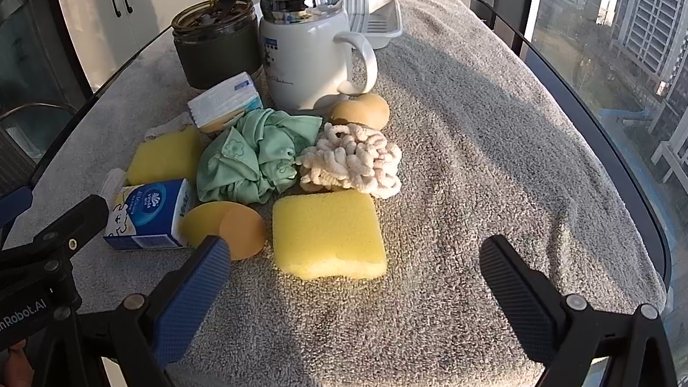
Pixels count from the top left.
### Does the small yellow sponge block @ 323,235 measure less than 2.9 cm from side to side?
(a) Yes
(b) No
b

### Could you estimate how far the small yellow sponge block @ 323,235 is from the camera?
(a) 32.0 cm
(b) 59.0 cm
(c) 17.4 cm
c

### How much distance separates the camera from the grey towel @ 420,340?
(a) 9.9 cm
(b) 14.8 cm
b

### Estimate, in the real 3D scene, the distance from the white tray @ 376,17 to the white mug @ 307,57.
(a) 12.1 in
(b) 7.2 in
a

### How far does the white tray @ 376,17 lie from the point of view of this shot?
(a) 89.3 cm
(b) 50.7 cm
b

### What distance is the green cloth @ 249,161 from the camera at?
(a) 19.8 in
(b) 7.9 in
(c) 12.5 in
b

